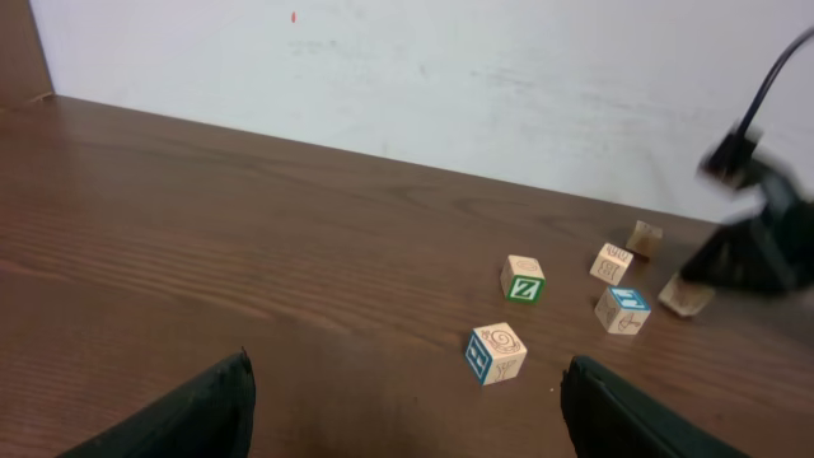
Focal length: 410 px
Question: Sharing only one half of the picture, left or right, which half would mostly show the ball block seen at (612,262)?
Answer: Right

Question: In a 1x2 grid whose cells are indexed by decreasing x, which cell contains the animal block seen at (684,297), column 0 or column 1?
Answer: Column 0

